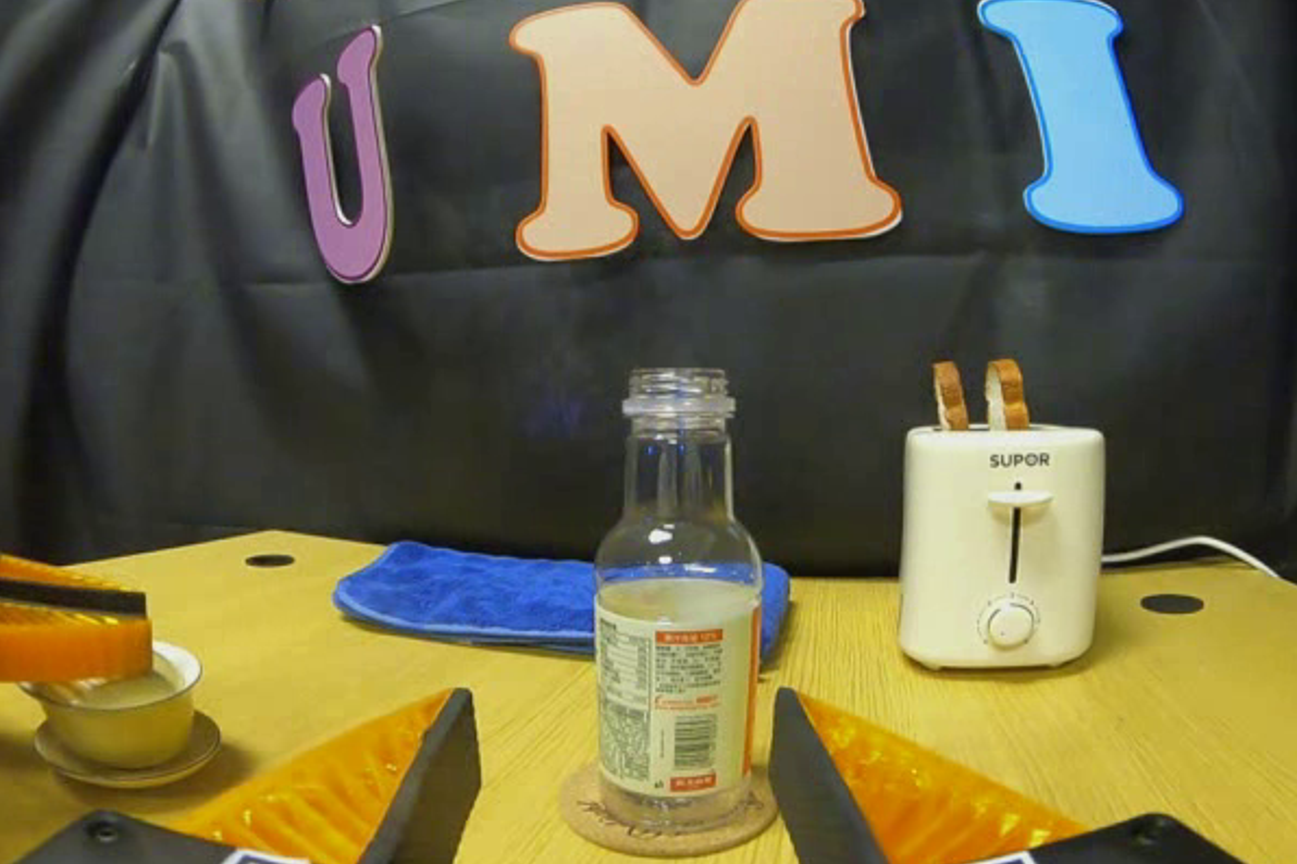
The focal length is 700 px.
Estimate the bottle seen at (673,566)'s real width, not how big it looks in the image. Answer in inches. ~2.1in
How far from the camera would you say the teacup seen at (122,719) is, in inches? ~7.7in
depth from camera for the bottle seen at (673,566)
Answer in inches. ~8.8in
